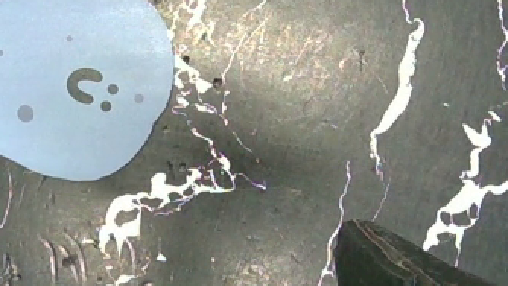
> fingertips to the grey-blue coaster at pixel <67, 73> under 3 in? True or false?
False
